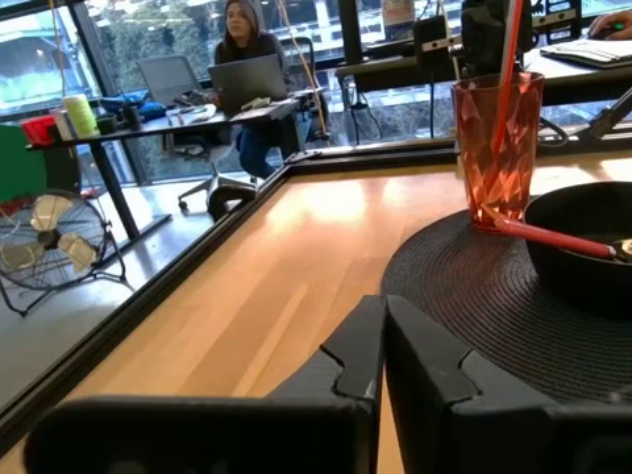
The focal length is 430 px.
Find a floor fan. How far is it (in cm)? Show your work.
Location: (48, 242)
Endpoints: (33, 199), (64, 289)
Size in pixels = √((64 - 33)² + (289 - 199)²) = 95 px
Real size ≈ 55.4 cm
Depth = focal length × real size / size in pixels = 430 × 55.4 / 95 = 250.8 cm
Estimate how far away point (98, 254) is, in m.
2.551
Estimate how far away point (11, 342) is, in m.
2.094
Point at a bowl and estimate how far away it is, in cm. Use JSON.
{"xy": [610, 211], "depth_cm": 41.4}
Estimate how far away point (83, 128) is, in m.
2.329
